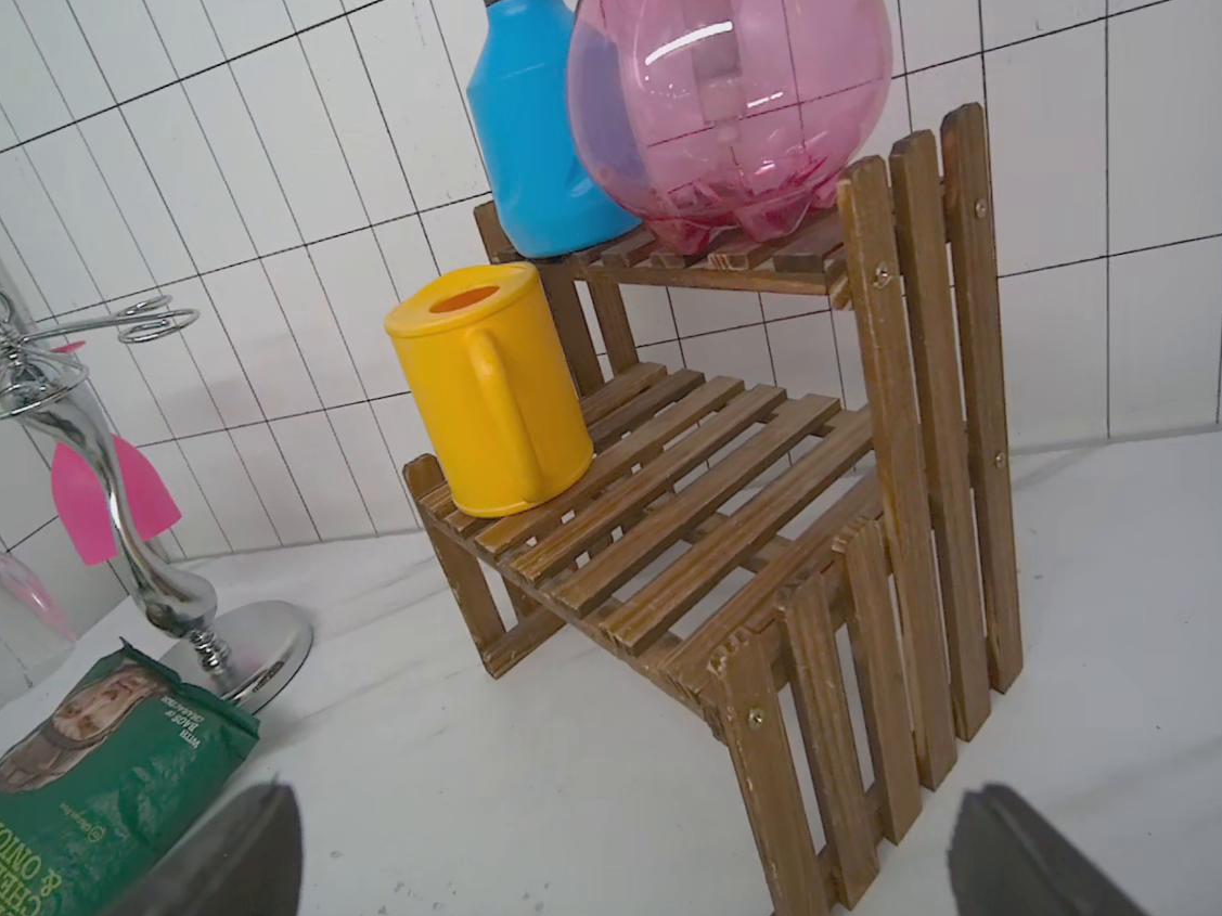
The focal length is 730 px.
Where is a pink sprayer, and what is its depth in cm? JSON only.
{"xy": [733, 20], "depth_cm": 28.1}
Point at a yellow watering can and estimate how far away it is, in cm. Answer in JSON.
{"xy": [473, 332], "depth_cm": 38.8}
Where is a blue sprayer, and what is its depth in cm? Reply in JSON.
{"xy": [560, 214], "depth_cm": 40.6}
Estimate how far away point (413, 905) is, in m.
0.403
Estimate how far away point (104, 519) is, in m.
0.605
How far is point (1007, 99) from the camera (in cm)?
53.6
